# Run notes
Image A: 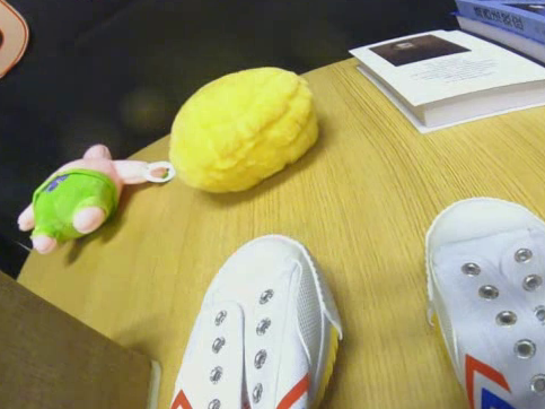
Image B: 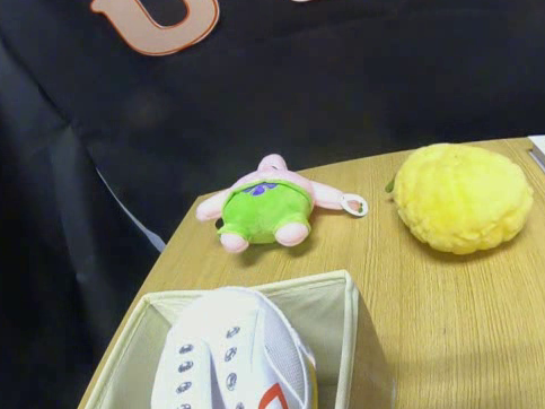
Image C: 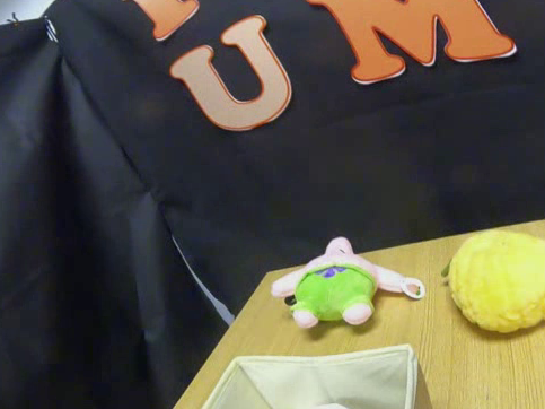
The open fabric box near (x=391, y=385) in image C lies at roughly 25.3 centimeters from the camera.
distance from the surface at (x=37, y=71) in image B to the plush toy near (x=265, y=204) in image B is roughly 86.6 centimeters
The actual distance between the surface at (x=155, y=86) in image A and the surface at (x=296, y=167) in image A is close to 47.8 centimeters.
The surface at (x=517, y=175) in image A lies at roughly 24.9 centimeters from the camera.
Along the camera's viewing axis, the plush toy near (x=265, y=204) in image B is 51.6 centimeters out.
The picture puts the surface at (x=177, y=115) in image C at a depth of 98.4 centimeters.
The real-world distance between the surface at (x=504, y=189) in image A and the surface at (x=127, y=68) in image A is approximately 70.3 centimeters.
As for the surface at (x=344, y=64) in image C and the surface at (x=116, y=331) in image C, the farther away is the surface at (x=116, y=331) in image C.
